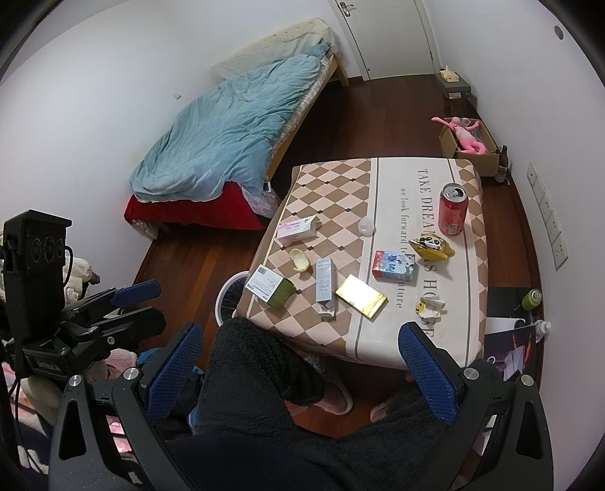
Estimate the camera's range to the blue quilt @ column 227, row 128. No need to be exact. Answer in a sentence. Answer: From where the picture was taken, the blue quilt @ column 227, row 128 is about 114 cm away.
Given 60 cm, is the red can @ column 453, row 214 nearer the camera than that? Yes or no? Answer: Yes
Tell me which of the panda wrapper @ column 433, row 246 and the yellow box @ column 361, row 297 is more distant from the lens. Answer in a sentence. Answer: Of the panda wrapper @ column 433, row 246 and the yellow box @ column 361, row 297, the more distant from the viewpoint is the yellow box.
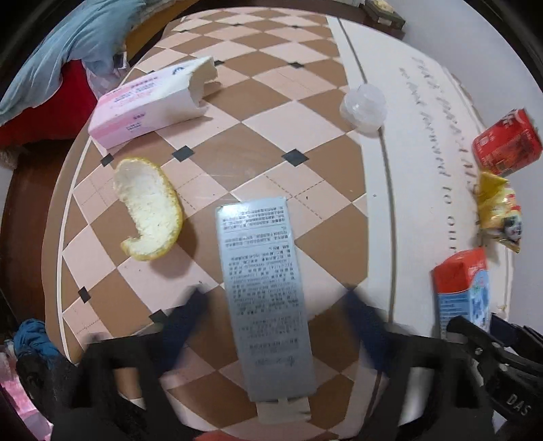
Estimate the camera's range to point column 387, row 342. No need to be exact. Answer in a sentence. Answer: From where the picture was taken, point column 387, row 342 is about 7 cm away.
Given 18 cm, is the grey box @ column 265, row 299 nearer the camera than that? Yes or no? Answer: Yes
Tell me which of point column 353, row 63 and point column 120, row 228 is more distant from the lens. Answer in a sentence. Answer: Of point column 353, row 63 and point column 120, row 228, the more distant from the viewpoint is point column 353, row 63.
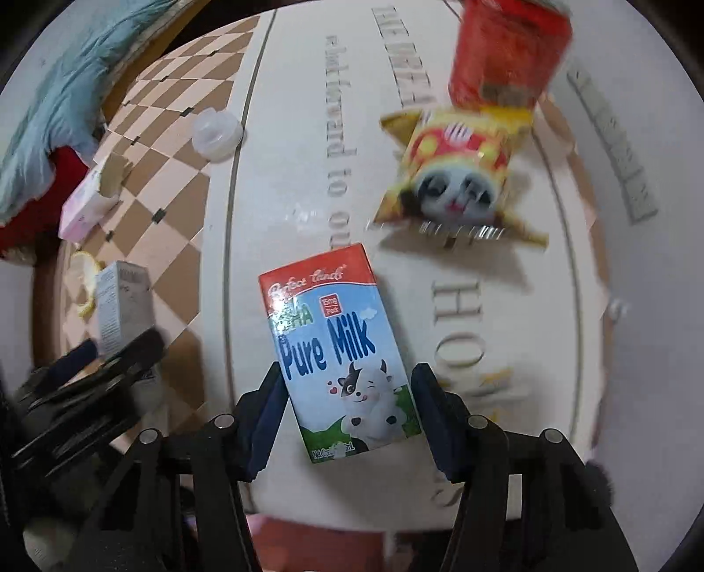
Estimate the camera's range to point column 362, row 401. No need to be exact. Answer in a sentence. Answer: From where the picture was taken, point column 362, row 401 is about 10 cm away.
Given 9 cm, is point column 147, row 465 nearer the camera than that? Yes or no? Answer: Yes
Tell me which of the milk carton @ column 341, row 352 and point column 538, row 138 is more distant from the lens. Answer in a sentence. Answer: Of the milk carton @ column 341, row 352 and point column 538, row 138, the more distant from the viewpoint is point column 538, row 138.
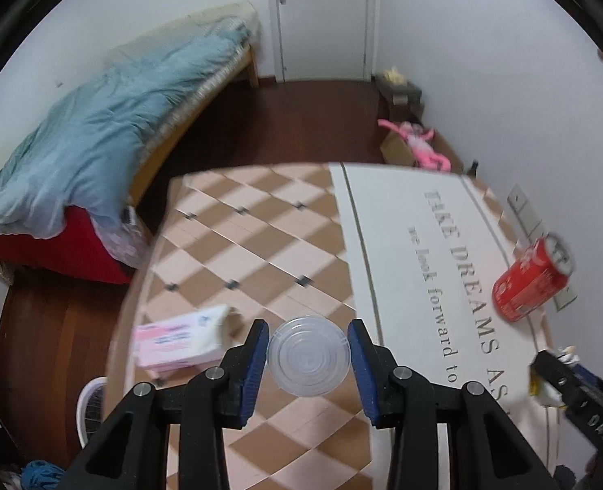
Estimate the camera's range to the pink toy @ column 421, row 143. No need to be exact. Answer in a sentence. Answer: From where the picture was taken, the pink toy @ column 421, row 143 is about 90 cm away.
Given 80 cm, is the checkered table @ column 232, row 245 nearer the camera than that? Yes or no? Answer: Yes
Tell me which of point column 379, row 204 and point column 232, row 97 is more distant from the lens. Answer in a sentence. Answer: Of point column 379, row 204 and point column 232, row 97, the more distant from the viewpoint is point column 232, row 97.
